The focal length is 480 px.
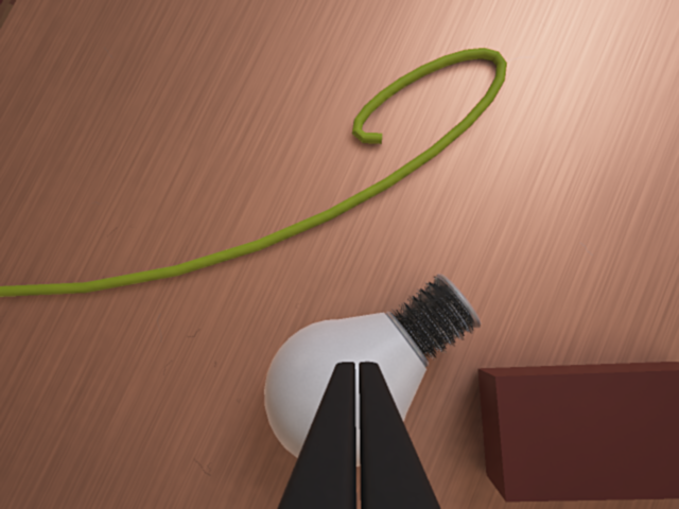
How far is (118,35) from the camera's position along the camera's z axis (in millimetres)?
233

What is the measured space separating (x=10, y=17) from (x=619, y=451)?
33.1 centimetres

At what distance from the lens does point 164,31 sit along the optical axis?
23.2cm

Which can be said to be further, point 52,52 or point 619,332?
point 52,52

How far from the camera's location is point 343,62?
0.223 m

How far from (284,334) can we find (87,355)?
0.090 metres

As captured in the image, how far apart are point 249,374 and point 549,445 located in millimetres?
121

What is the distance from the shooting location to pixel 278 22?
0.228 metres

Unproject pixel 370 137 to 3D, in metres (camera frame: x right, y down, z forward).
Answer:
(0.014, -0.052, 0.213)

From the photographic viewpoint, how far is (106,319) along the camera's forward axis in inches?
8.45

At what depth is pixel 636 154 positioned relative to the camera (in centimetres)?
20.8

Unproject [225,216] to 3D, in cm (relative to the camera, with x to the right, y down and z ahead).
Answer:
(-5.2, -1.7, 21.7)

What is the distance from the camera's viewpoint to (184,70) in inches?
8.99

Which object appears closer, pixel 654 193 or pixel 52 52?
pixel 654 193

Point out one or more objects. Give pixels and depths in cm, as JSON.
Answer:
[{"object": "bulb", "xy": [364, 341], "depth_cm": 16.3}, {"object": "block", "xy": [581, 431], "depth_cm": 16.8}]

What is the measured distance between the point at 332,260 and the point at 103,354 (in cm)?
11.1

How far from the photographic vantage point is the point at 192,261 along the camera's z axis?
8.31 inches

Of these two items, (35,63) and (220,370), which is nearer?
(220,370)
